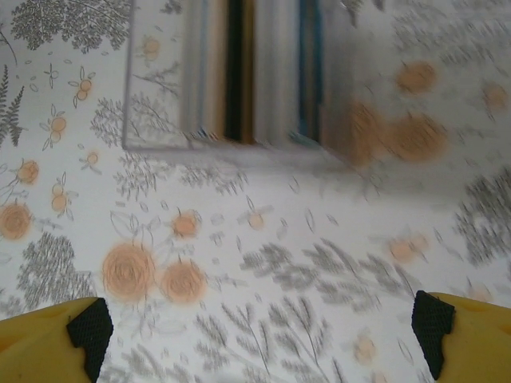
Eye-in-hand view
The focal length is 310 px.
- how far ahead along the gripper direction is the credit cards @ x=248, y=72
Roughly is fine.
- 0.09 m
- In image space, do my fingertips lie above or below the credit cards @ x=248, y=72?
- below
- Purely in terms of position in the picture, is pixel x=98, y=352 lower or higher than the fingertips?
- lower
